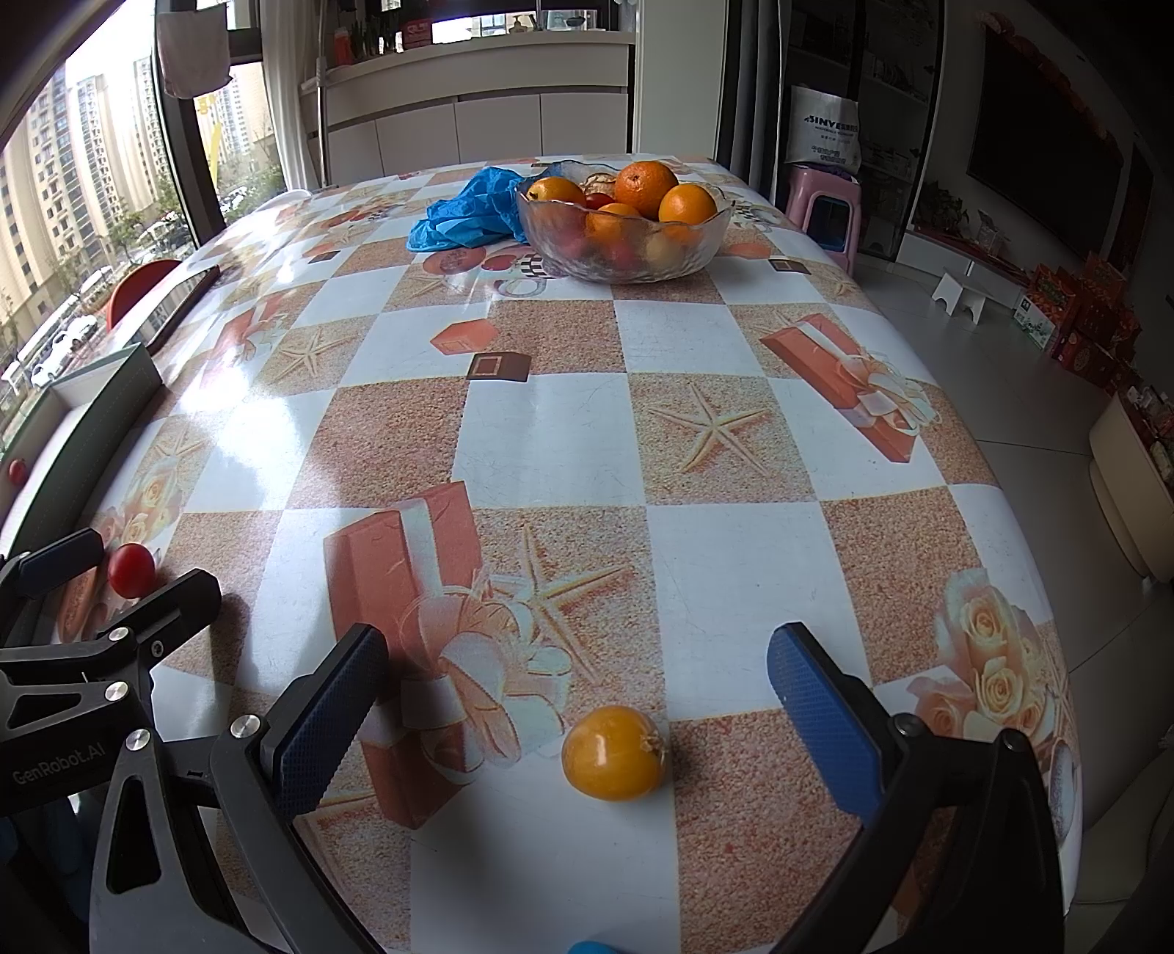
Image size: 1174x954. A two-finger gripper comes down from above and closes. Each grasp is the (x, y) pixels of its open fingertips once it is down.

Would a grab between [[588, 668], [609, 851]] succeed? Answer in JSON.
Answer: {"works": true}

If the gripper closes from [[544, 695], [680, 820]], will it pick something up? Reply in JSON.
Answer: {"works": true}

